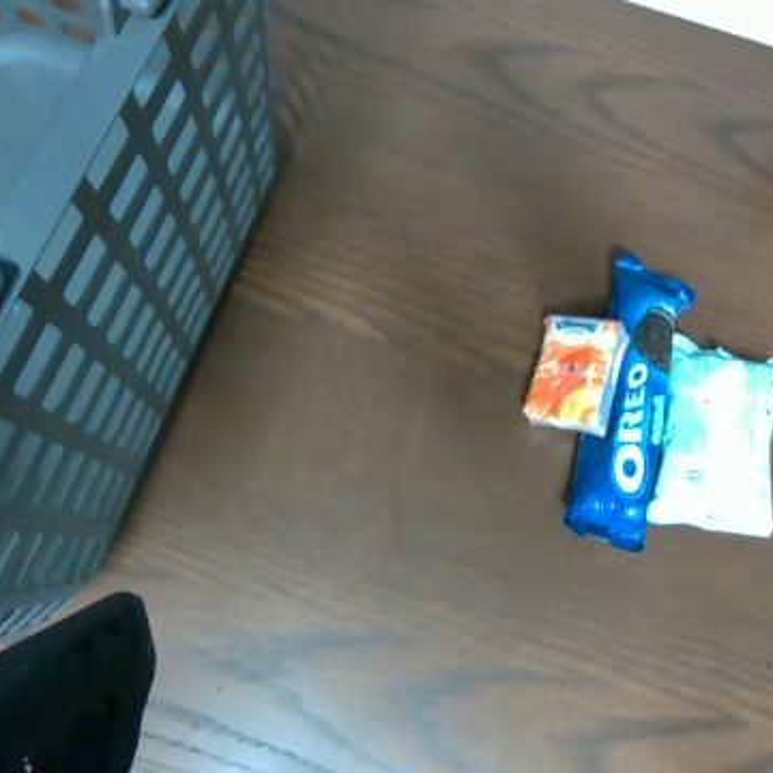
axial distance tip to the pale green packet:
33.7 cm
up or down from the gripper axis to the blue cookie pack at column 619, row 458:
down
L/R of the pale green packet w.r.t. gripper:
right
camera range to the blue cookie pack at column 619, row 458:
43.8 cm
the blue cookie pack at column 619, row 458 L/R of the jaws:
right
